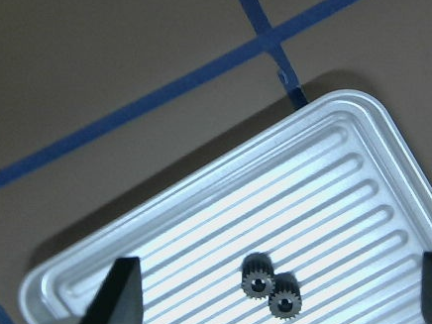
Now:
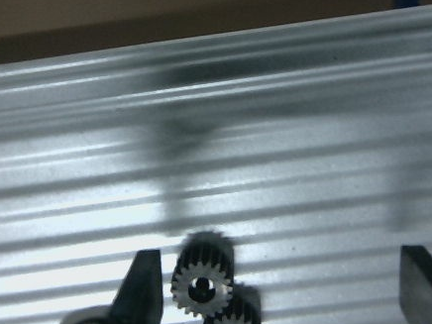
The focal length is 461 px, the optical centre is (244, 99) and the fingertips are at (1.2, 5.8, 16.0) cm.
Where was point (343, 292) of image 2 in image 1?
[336, 255]
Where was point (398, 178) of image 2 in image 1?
[336, 187]
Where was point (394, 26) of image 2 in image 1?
[298, 117]
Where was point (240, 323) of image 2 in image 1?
[285, 294]
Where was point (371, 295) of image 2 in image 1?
[352, 251]
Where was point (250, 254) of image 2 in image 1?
[278, 256]
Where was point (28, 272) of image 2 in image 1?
[169, 311]
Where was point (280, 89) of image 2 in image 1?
[255, 169]
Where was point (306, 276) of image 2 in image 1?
[312, 255]
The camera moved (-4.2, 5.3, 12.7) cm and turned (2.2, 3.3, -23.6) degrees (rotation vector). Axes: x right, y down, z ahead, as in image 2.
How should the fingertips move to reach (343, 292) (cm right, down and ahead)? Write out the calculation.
Match in image 1: (336, 255)
Lens distortion: small
Without the rotation = (336, 255) rotated by (-2.2, -3.3, 23.6) degrees = (236, 292)
Shift in x = 236 - 343 = -107 px
Pixels from centre = 236 - 244 = -8 px
Depth = (focal length × move right - pixels from centre × move ahead) / shift = (461 × (-4.2) - (-8) × 12.7) / (-107) = (-1936.2 - (-101.6)) / (-107) = -1834.6 / (-107) = 17.1 cm
Right of the camera = (x - centre x) × depth / focal length = (343 - 244) × 17.1 / 461 = 3.7 cm
Down from the camera = (y - centre y) × depth / focal length = (292 - 99) × 17.1 / 461 = 7.2 cm
Offset = (right, down, depth) - fingertips = (3.7, 7.2, 17.1) - (1.2, 5.8, 16.0) = (2.5, 1.4, 1.1) cm
Between the fingers? maybe
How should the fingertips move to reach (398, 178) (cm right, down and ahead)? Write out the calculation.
Match in image 1: (336, 187)
Lens distortion: small
Without the rotation = (336, 187) rotated by (-2.2, -3.3, 23.6) degrees = (264, 229)
Shift in x = 264 - 398 = -134 px
Pixels from centre = 264 - 244 = 20 px
Depth = (focal length × move right - pixels from centre × move ahead) / shift = (461 × (-4.2) - 20 × 12.7) / (-134) = (-1936.2 - 254) / (-134) = -2190.2 / (-134) = 16.3 cm
Right of the camera = (x - centre x) × depth / focal length = (398 - 244) × 16.3 / 461 = 5.4 cm
Down from the camera = (y - centre y) × depth / focal length = (178 - 99) × 16.3 / 461 = 2.8 cm
Offset = (right, down, depth) - fingertips = (5.4, 2.8, 16.3) - (1.2, 5.8, 16.0) = (4.2, -3.0, 0.3) cm
Between the fingers? no
